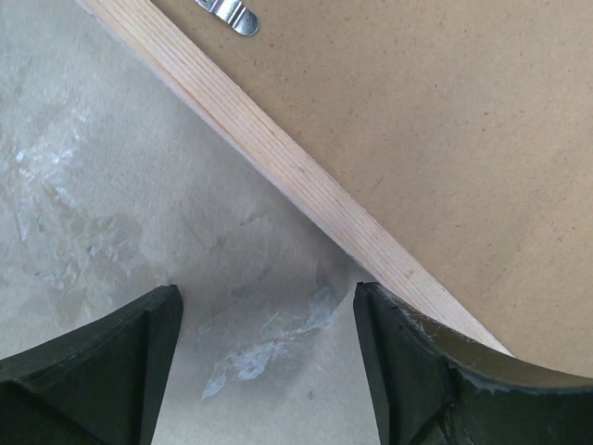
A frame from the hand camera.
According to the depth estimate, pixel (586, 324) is 176 mm from the camera.
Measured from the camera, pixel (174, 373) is 157 mm away.
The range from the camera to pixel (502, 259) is 165 mm.
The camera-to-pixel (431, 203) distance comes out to 157 mm.
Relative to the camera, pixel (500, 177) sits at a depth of 159 mm.
